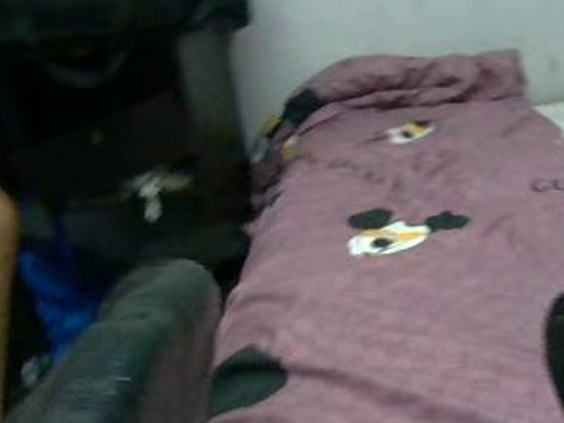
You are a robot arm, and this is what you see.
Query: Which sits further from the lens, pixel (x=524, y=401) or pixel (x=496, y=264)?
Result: pixel (x=496, y=264)
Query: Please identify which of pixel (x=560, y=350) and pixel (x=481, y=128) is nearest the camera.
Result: pixel (x=560, y=350)
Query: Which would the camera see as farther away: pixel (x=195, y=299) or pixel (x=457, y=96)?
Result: pixel (x=457, y=96)
